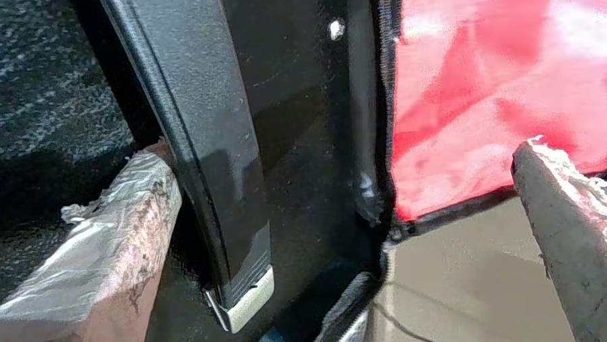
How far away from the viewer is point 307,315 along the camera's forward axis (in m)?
0.250

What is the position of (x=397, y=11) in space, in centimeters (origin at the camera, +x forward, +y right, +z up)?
(19.2, 4.2, 7.0)

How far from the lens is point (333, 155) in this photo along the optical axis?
0.219m

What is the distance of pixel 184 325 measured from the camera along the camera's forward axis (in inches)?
6.71

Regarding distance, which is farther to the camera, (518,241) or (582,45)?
(518,241)

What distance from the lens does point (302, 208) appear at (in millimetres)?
220

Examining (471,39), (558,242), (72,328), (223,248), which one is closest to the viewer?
(72,328)

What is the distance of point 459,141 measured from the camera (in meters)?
0.255

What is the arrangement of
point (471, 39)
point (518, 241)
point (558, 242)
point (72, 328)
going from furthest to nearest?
1. point (518, 241)
2. point (471, 39)
3. point (558, 242)
4. point (72, 328)

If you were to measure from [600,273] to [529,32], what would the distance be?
17.1 centimetres

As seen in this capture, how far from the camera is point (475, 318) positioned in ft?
1.714

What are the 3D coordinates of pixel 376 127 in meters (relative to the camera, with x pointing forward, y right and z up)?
(0.229, 0.039, 0.023)

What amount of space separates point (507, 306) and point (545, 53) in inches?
13.33

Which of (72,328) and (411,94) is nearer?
(72,328)

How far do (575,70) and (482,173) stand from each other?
79mm

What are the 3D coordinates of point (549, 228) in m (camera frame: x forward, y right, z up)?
(0.101, 0.059, -0.014)

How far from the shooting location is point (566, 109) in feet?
0.828

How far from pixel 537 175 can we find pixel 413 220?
0.585 feet

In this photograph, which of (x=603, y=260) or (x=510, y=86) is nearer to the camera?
(x=603, y=260)

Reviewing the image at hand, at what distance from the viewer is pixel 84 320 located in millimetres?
69

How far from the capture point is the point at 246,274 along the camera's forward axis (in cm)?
17.3

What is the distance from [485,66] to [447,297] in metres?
0.386

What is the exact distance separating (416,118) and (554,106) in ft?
0.286
